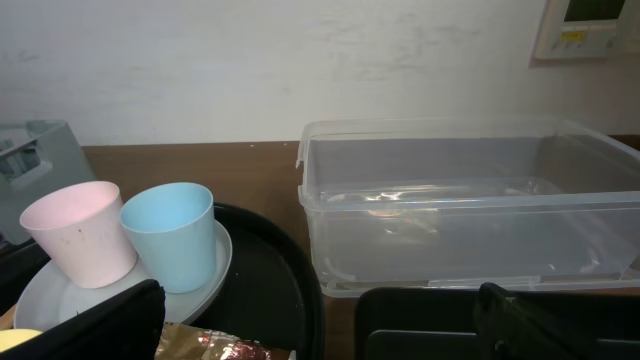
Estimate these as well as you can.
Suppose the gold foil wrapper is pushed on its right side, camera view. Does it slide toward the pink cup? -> yes
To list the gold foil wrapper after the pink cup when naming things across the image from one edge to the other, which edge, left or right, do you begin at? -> left
